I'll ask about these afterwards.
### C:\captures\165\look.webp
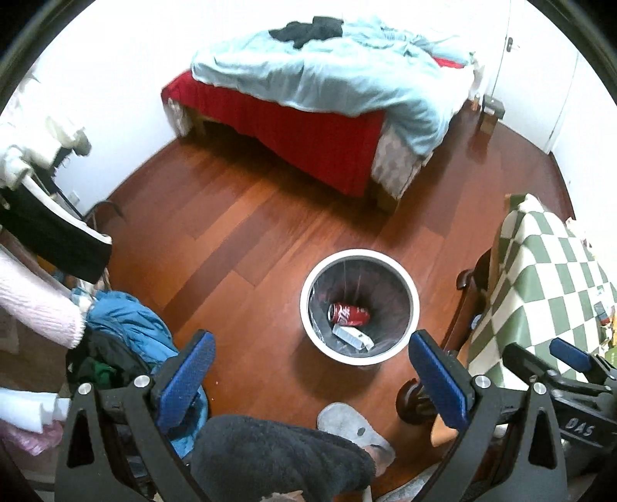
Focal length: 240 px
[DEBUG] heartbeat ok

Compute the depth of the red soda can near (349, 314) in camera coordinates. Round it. Approximately 63 cm.
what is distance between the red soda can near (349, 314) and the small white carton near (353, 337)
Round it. Approximately 7 cm.
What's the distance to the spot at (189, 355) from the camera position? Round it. Approximately 9 cm.
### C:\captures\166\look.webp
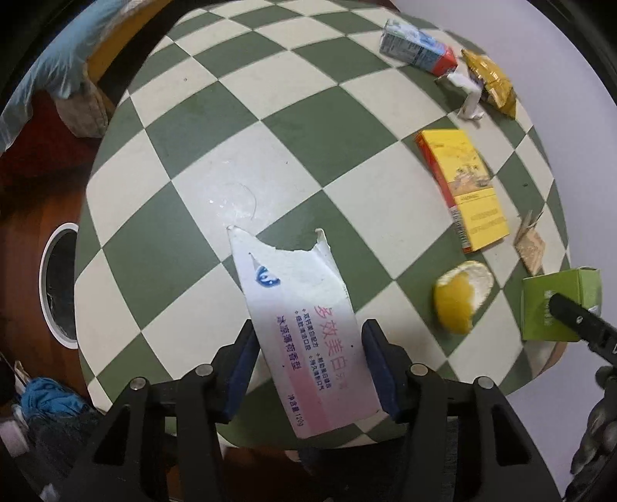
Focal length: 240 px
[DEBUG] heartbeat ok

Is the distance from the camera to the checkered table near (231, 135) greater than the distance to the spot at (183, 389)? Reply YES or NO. YES.
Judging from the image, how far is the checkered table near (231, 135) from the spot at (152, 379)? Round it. Approximately 15 cm.
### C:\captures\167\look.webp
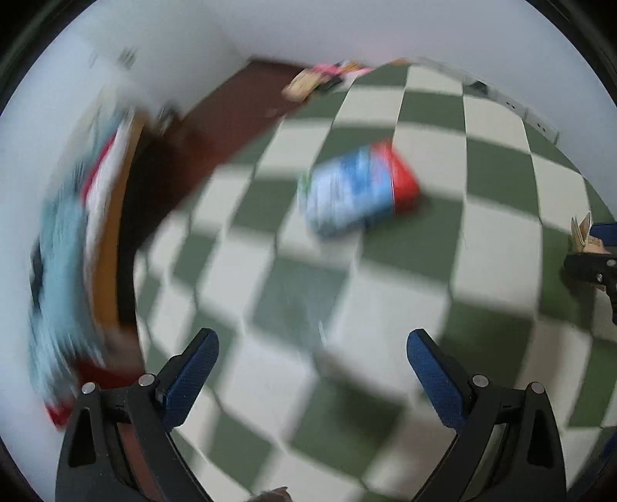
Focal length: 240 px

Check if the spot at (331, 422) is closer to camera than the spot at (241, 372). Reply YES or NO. YES.
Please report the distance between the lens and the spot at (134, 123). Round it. Approximately 127 cm.
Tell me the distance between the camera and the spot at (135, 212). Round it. Approximately 137 cm.
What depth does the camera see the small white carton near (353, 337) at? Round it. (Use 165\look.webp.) Approximately 63 cm.
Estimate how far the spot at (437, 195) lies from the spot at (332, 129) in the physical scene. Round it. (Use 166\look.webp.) Approximately 8 cm.
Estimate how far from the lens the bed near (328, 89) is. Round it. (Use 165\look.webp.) Approximately 57 cm.
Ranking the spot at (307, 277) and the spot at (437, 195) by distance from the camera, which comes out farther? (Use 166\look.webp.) The spot at (437, 195).
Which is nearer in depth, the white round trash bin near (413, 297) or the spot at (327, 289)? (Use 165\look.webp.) The white round trash bin near (413, 297).
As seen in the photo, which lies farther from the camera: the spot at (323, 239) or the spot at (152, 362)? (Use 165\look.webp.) The spot at (323, 239).
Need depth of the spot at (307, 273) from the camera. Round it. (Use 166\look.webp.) Approximately 11 cm.
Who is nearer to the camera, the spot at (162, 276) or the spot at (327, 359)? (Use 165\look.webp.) The spot at (327, 359).
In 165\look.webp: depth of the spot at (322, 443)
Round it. Approximately 30 cm.
